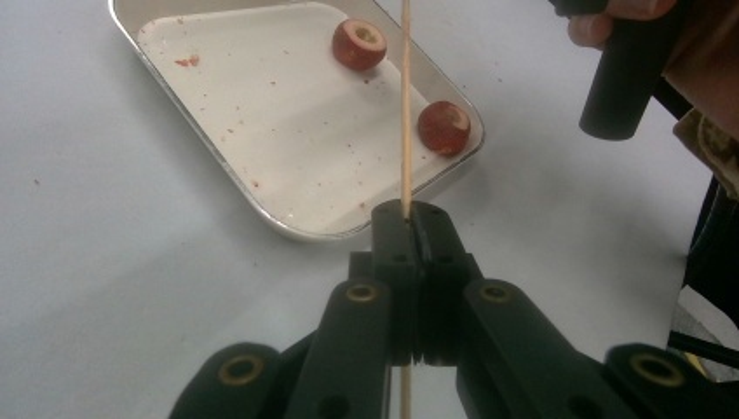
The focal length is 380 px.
Question: distance from camera to the spot at pixel (211, 395)? Reply in plain English.
Answer: The spot at pixel (211, 395) has a depth from the camera of 51 mm.

Question: Depth estimate for the spot at pixel (530, 28), please. Reply in plain English.
Answer: In this image, the depth of the spot at pixel (530, 28) is roughly 382 mm.

Question: How far apart, point to point, are the spot at pixel (614, 254) and the spot at pixel (530, 28)? Reply in plain English.
Answer: The distance of the spot at pixel (614, 254) from the spot at pixel (530, 28) is about 252 mm.

Question: Which one's nearer, the spot at pixel (614, 254) or the spot at pixel (448, 102)? Reply in plain English.
Answer: Looking at the spot at pixel (614, 254) and the spot at pixel (448, 102), the camera sits closer to the spot at pixel (448, 102).

Question: Tell me how far into the scene the spot at pixel (342, 332) sits, measured from the camera. Reply in plain English.
Answer: The estimated depth of the spot at pixel (342, 332) from the camera is 61 mm.

Question: What's the 3D distance the spot at pixel (342, 332) to the spot at pixel (542, 322)? Reply in plain English.
Answer: The spot at pixel (542, 322) lies at a distance from the spot at pixel (342, 332) of about 33 mm.

Question: What's the camera depth reading for the spot at pixel (537, 381)? Reply in plain English.
Answer: The camera depth at the spot at pixel (537, 381) is 50 mm.

